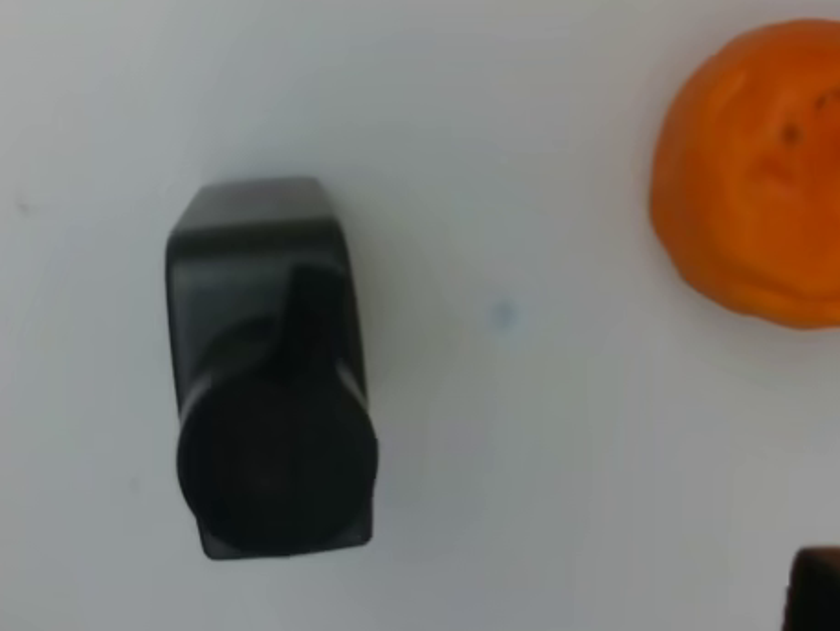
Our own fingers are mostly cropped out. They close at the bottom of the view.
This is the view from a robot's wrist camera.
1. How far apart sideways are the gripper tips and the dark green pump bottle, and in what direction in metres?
0.012 m left or so.
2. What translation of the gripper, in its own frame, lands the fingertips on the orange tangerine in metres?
Looks like 0.099 m right, 0.011 m up and 0.144 m forward.
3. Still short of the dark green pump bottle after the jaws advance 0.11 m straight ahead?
no
